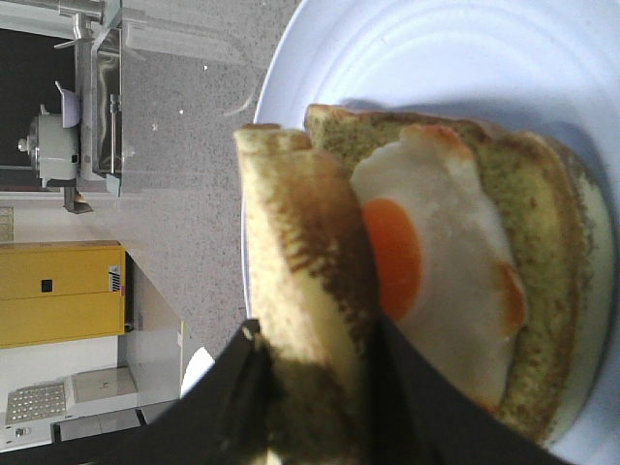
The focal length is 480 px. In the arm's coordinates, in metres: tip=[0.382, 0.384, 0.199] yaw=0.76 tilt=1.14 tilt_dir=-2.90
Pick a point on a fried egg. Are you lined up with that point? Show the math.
Fried egg: at (436, 263)
Going straight down, the gripper lands at: (427, 340)
Error right in the picture ≈ 0.004 m
Error up in the picture ≈ 0.022 m
Picture right, in the arm's axes = (cos(yaw), sin(yaw)) = (cos(0.76), sin(0.76)) = (0.725, 0.689)
Picture up, in the arm's axes = (-sin(yaw), cos(yaw)) = (-0.689, 0.725)
Move = error right · picture right + error up · picture up = 0.004 · (0.725, 0.689) + 0.022 · (-0.689, 0.725) = (-0.012, 0.019) m
Goal = tip + move = (0.382, 0.384) + (-0.012, 0.019) = (0.370, 0.403) m
Length of the move = √((-0.012)² + 0.019²) = 0.022 m
Lined up (within 0.02 m)? 0.022 ≥ 0.02, so no
